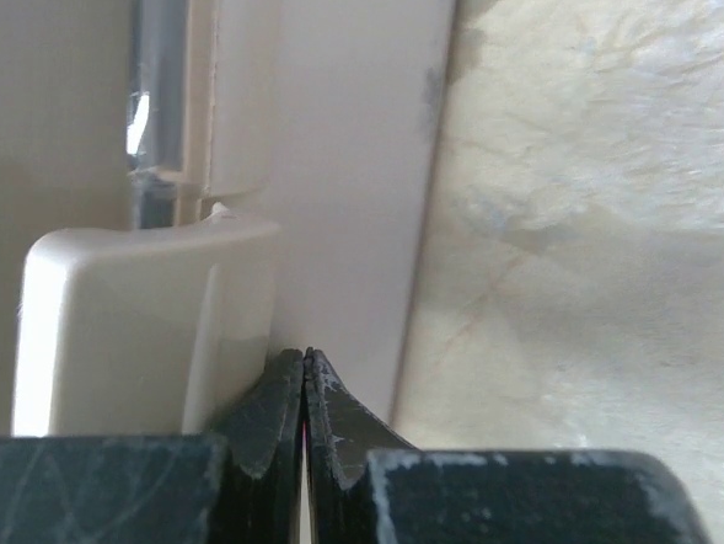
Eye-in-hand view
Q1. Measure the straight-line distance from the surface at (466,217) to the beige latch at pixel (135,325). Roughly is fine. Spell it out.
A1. one hundred thirty-four millimetres

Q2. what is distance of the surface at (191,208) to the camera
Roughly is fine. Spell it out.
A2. one hundred thirteen millimetres

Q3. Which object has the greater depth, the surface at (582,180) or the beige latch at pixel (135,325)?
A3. the surface at (582,180)

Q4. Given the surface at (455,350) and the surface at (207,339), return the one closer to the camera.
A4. the surface at (207,339)

